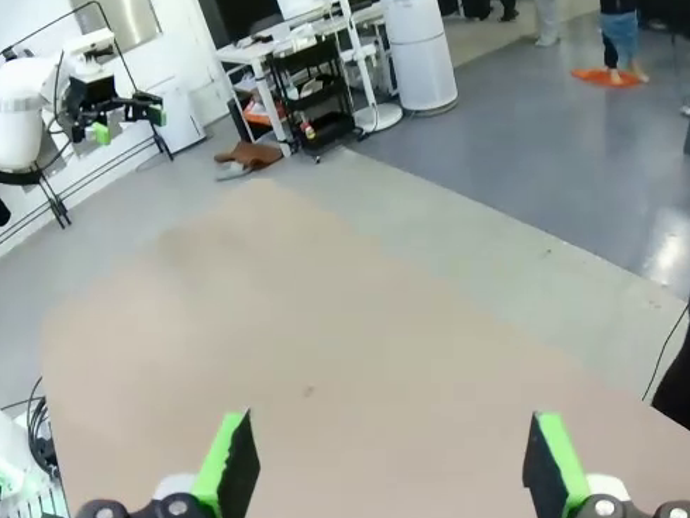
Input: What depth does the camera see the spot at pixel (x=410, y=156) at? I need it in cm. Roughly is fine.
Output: About 284 cm.
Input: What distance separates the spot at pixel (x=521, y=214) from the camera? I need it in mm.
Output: About 2175 mm.
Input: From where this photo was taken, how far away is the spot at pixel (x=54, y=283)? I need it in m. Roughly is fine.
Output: About 2.87 m.
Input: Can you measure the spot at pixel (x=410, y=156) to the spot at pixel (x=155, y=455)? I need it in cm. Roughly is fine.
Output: About 249 cm.
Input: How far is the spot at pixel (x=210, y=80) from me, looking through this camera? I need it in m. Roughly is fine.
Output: About 4.17 m.
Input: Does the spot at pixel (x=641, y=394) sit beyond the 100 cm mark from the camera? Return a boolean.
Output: True
